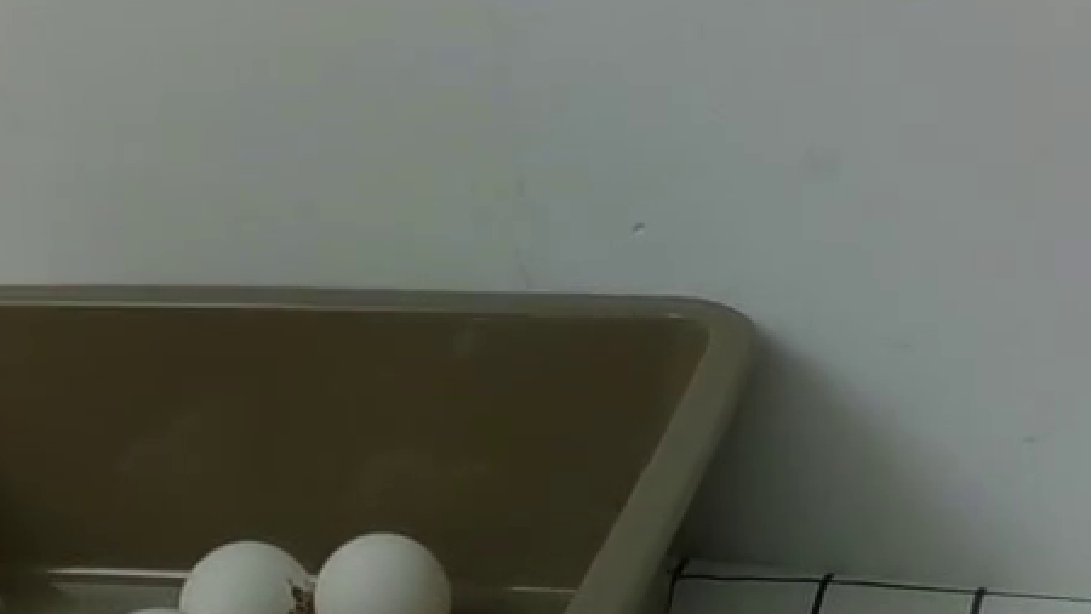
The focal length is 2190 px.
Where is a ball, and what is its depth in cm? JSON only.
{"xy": [386, 598], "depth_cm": 63.4}
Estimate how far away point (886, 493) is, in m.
0.672
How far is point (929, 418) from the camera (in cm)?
65.3
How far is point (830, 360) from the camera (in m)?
0.654
